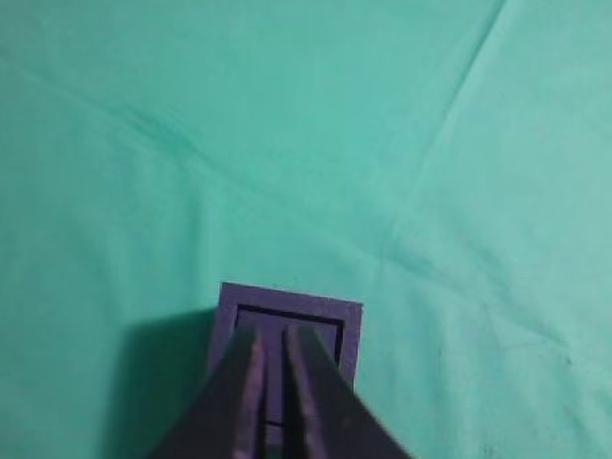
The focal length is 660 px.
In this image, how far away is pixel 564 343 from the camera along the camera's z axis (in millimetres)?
435

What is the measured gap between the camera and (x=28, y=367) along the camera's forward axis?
453mm

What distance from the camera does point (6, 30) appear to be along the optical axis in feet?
1.704

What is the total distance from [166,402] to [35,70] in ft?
0.914

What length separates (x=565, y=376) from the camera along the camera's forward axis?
1.413 feet

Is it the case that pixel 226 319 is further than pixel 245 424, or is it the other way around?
pixel 226 319

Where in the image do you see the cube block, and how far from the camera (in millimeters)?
(289, 300), 369 millimeters

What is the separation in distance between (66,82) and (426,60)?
0.915 ft

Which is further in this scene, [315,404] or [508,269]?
[508,269]

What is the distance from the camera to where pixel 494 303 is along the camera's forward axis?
0.444 m

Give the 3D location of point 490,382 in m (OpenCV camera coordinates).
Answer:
(0.117, 0.096, 0.433)

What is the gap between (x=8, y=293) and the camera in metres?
0.466

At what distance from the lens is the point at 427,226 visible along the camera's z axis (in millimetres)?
458

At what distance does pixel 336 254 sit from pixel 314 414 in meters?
0.371

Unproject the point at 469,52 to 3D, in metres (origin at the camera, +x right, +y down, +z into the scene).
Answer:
(0.120, -0.130, 0.484)

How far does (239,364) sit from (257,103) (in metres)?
0.405

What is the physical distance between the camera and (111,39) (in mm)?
510
